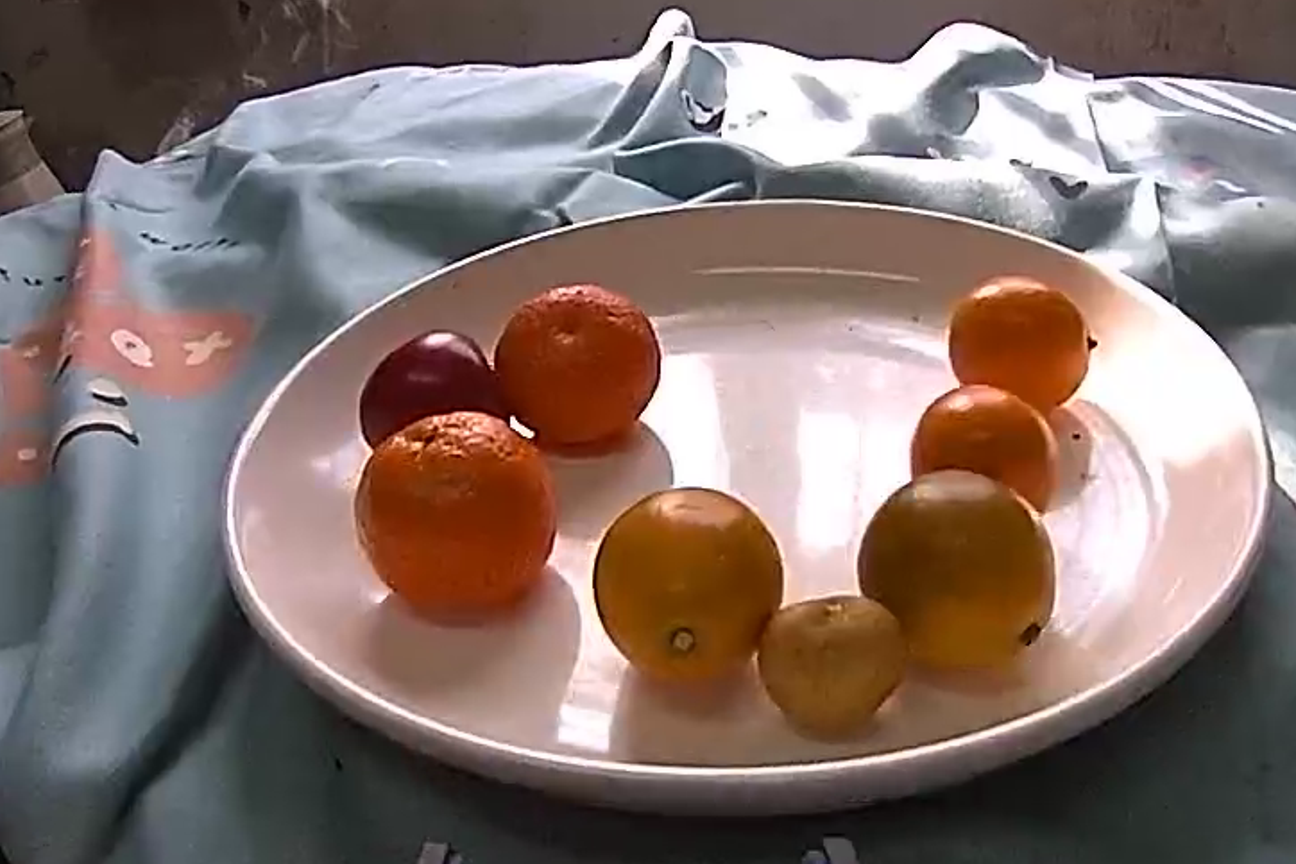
<question>how wide is the small yellow fruit, more than 51 millimeters? (yes/no)</question>
<answer>no</answer>
<question>Which is further into the scene, the white plate or the small yellow fruit?</question>
<answer>That's the white plate.</answer>
